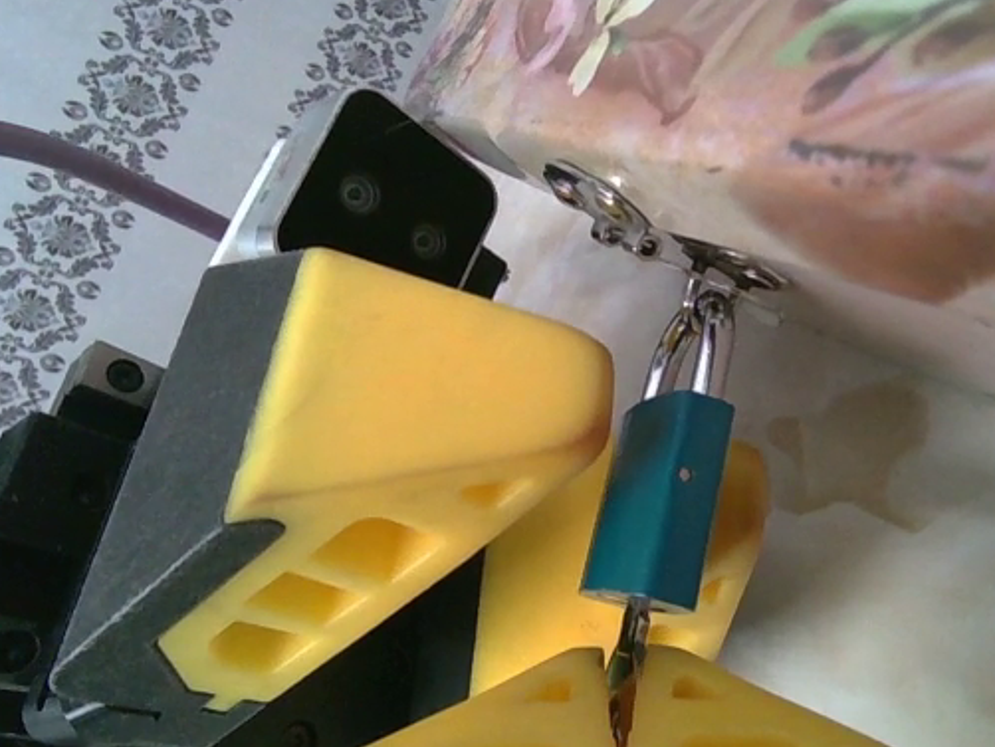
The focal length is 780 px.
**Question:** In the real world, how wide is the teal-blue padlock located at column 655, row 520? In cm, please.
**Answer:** About 1.3 cm across.

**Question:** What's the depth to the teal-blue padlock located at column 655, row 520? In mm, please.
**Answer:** The teal-blue padlock located at column 655, row 520 sits about 86 mm away.

